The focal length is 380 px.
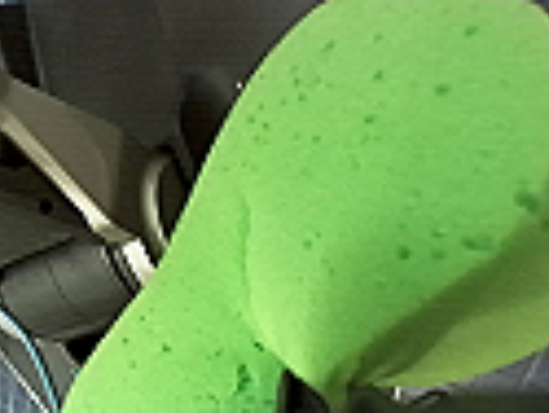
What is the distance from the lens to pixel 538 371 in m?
0.56

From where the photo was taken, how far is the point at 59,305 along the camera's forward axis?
0.825ft

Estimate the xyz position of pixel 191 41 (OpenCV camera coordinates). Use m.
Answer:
(-0.069, -0.135, 0.311)

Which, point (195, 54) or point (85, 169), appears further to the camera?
point (195, 54)

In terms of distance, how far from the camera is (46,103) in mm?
213

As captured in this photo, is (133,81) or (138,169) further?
(133,81)

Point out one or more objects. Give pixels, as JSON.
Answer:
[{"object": "bright green sponge", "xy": [379, 199]}]

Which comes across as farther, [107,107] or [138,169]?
[107,107]

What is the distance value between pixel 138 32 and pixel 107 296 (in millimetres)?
234

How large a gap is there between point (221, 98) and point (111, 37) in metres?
0.14

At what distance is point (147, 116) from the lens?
335mm

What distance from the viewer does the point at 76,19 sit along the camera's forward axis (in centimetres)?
37.1

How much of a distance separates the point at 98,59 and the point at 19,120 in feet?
0.62

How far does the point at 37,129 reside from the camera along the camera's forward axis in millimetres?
204

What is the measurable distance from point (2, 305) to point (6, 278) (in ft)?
0.07

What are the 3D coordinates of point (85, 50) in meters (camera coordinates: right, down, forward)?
(-0.187, -0.155, 0.366)

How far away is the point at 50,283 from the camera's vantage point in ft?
0.81

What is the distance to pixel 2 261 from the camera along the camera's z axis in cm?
24.5
